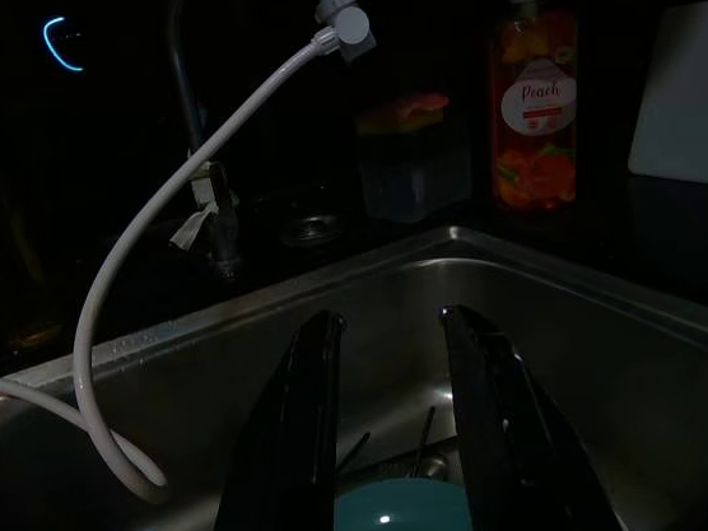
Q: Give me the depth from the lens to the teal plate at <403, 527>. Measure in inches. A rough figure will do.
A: about 18 in
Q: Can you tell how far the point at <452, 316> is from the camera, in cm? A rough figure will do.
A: about 10 cm
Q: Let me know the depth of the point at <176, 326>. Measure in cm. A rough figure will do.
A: about 50 cm
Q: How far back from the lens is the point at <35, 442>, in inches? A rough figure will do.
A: about 17 in
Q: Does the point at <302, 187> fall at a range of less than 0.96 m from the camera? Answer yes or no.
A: yes
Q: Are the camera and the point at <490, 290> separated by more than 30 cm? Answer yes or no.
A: yes
